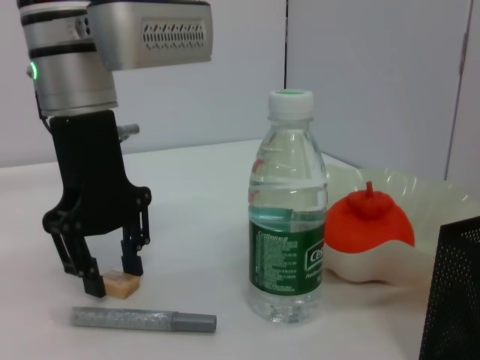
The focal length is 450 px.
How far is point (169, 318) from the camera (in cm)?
34.5
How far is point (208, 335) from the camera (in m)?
0.346
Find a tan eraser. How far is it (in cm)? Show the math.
Pixel: (121, 285)
Edge pixels: (117, 298), (123, 272)
Size in pixels = √((123 − 117)² + (298 − 272)²) = 27 px
Real size ≈ 2.3 cm
Depth = focal length × real size ÷ size in pixels = 450 × 2.3 ÷ 27 = 38.3 cm
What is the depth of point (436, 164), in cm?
59.8
